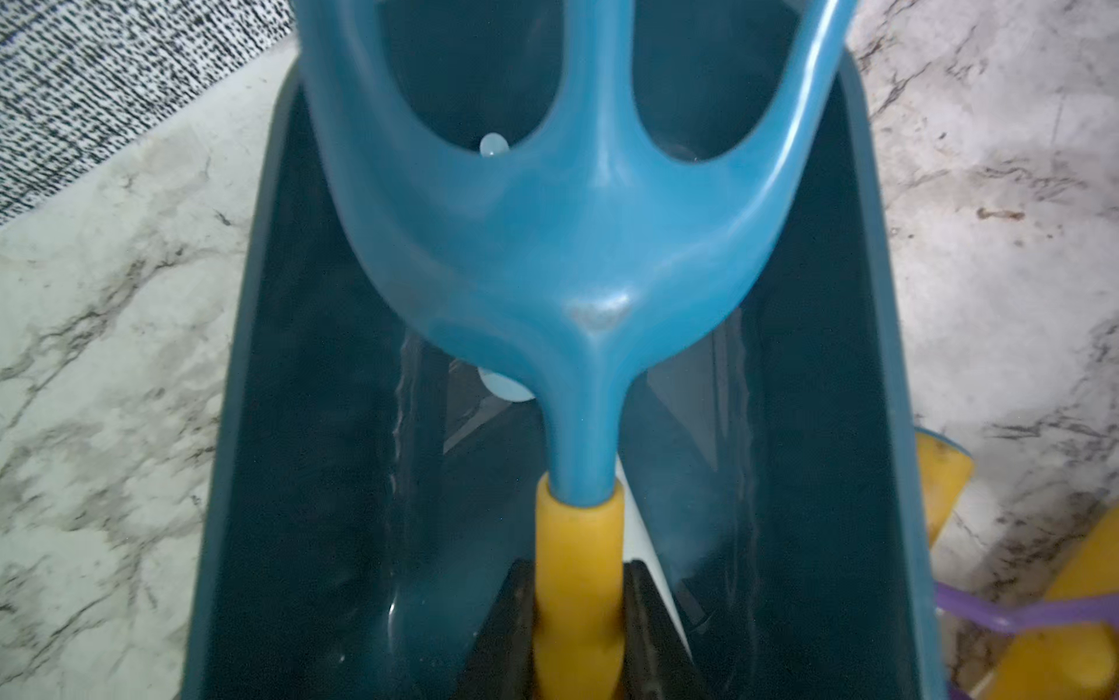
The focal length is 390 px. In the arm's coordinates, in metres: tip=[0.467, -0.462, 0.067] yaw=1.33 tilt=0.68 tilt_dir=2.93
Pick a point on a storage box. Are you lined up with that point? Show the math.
Storage box: at (291, 455)
Going straight down, the gripper lands at: (572, 577)
Offset right in the picture: about -0.080 m
Offset up in the picture: about 0.028 m
Picture right, in the arm's axes = (cos(yaw), sin(yaw)) = (cos(1.33), sin(1.33)) = (0.238, 0.971)
Picture up, in the arm's axes = (-sin(yaw), cos(yaw)) = (-0.971, 0.238)
Move = offset right * picture right + offset up * picture up = -0.080 * (0.238, 0.971) + 0.028 * (-0.971, 0.238) = (-0.046, -0.071) m
Target = tip + move = (0.467, -0.462) + (-0.046, -0.071) = (0.421, -0.533) m
Length of the move = sqrt((-0.046)^2 + (-0.071)^2) = 0.085 m
Lined up (within 0.02 m)? 0.085 >= 0.02, so no
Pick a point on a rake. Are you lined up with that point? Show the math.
Rake: at (574, 254)
Going straight down, the gripper lands at: (572, 577)
Offset right in the picture: about 0.002 m
Offset up in the picture: about 0.056 m
Picture right, in the arm's axes = (cos(yaw), sin(yaw)) = (cos(1.33), sin(1.33)) = (0.238, 0.971)
Picture up, in the arm's axes = (-sin(yaw), cos(yaw)) = (-0.971, 0.238)
Move = offset right * picture right + offset up * picture up = 0.002 * (0.238, 0.971) + 0.056 * (-0.971, 0.238) = (-0.054, 0.015) m
Target = tip + move = (0.467, -0.462) + (-0.054, 0.015) = (0.413, -0.447) m
Length of the move = sqrt((-0.054)^2 + 0.015^2) = 0.056 m
Lined up (within 0.02 m)? 0.056 >= 0.02, so no
